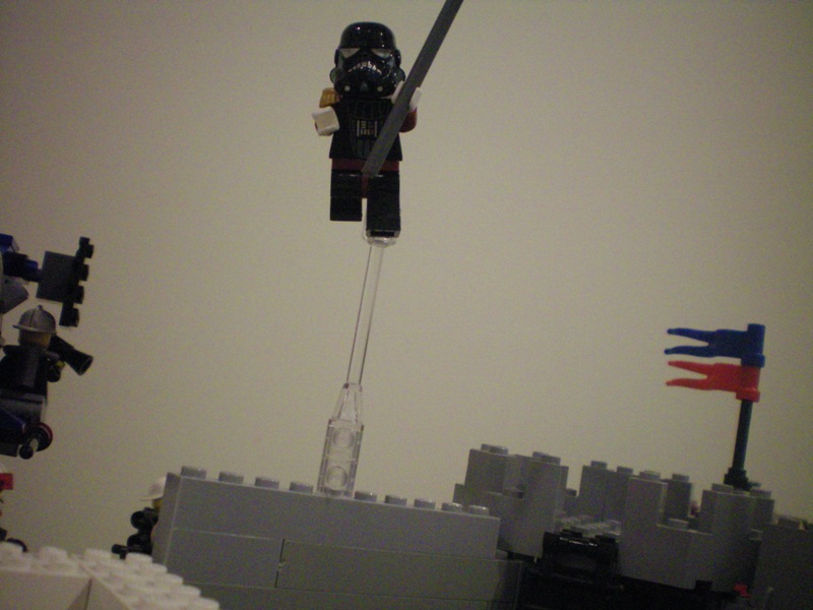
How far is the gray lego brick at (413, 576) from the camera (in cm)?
20.0
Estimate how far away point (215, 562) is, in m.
0.172
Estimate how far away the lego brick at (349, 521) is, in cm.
19.3
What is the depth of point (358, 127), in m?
0.182
